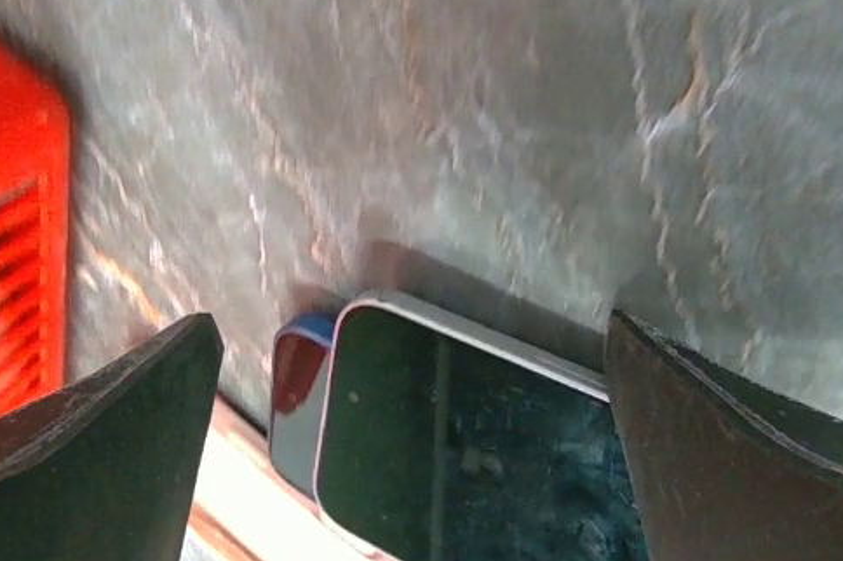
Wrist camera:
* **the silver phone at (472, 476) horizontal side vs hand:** right
